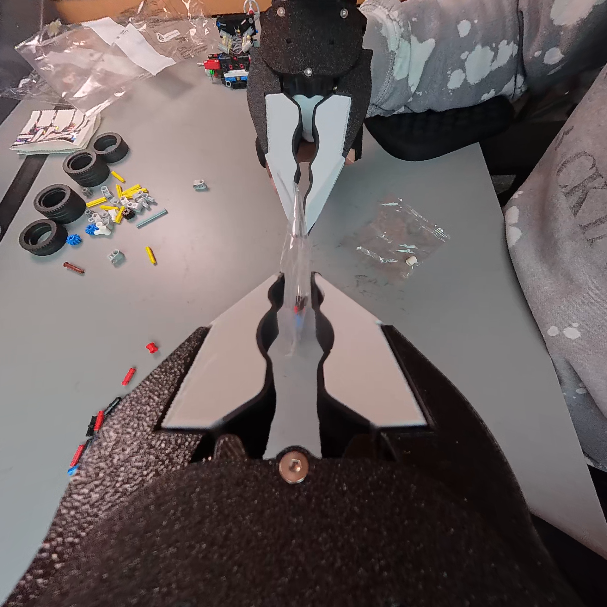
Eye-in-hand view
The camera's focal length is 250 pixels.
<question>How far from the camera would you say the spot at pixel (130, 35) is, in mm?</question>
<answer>approx. 375 millimetres</answer>
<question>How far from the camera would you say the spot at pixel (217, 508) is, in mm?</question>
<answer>approx. 46 millimetres</answer>
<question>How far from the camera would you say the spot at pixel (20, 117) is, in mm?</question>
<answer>approx. 392 millimetres</answer>
